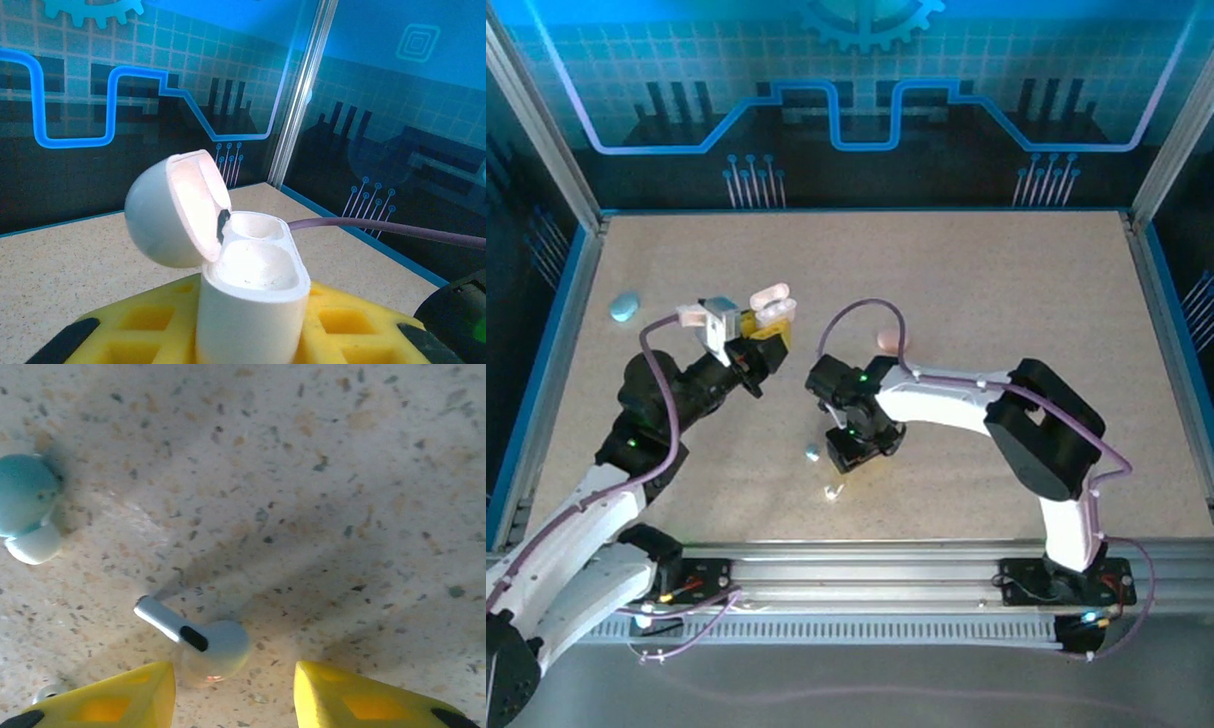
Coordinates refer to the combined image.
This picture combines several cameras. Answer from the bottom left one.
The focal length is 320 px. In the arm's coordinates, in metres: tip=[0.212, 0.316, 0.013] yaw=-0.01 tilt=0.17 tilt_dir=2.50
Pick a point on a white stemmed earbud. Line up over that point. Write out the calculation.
White stemmed earbud: pixel (204, 642)
Going straight down, the gripper lands at: (233, 677)
Gap right in the picture ≈ -0.007 m
Gap up in the picture ≈ 0.014 m
Picture right, in the arm's axes = (cos(yaw), sin(yaw)) = (cos(-0.01), sin(-0.01)) = (1.000, -0.010)
Picture up, in the arm's axes = (-sin(yaw), cos(yaw)) = (0.010, 1.000)
Move = gap right × picture right + gap up × picture up = -0.007 × (1.000, -0.010) + 0.014 × (0.010, 1.000) = (-0.007, 0.014) m
Target = tip + move = (0.212, 0.316) + (-0.007, 0.014) = (0.205, 0.330) m
Length of the move = √((-0.007)² + 0.014²) = 0.016 m
Lined up already (within 0.02 m)? 0.016 < 0.02, so yes
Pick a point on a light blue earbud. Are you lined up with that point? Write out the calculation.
Light blue earbud: pixel (14, 501)
Going straight down, the gripper lands at: (233, 677)
Gap right in the picture ≈ -0.050 m
Gap up in the picture ≈ 0.054 m
Picture right, in the arm's axes = (cos(yaw), sin(yaw)) = (cos(-0.01), sin(-0.01)) = (1.000, -0.010)
Picture up, in the arm's axes = (-sin(yaw), cos(yaw)) = (0.010, 1.000)
Move = gap right × picture right + gap up × picture up = -0.050 × (1.000, -0.010) + 0.054 × (0.010, 1.000) = (-0.049, 0.054) m
Target = tip + move = (0.212, 0.316) + (-0.049, 0.054) = (0.163, 0.370) m
Length of the move = √((-0.049)² + 0.054²) = 0.073 m
Lined up (within 0.02 m)? 0.073 ≥ 0.02, so no
